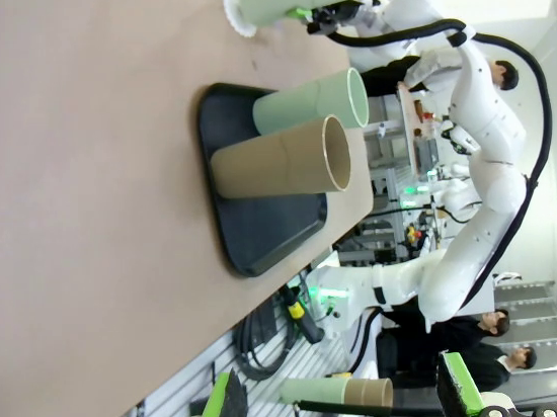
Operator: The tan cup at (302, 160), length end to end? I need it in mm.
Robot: Probably 167 mm.
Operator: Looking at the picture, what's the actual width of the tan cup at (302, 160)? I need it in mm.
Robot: roughly 69 mm
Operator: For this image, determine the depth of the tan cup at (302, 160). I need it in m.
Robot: About 0.375 m.
